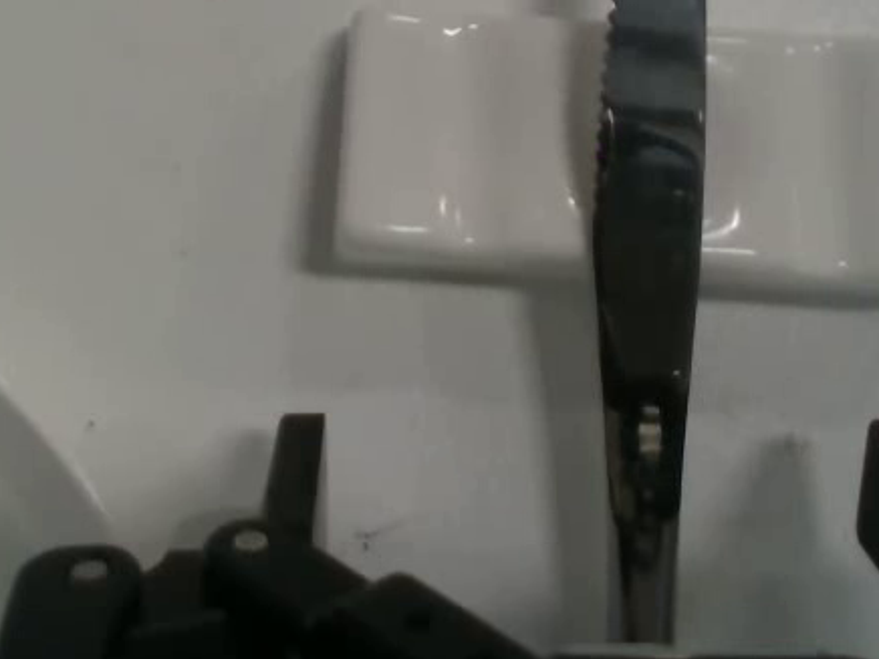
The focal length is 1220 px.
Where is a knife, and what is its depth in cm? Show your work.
Position in the image: (650, 186)
Opposite edges: (596, 200), (703, 206)
Apparent size = sqrt((703 - 596)**2 + (206 - 200)**2) = 107 px
True size ~ 1.7 cm
Distance from the camera = focal length * true size / apparent size = 1220 * 1.7 / 107 = 19.4 cm
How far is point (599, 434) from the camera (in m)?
0.213
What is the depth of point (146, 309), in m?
0.212
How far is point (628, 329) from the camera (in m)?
0.201
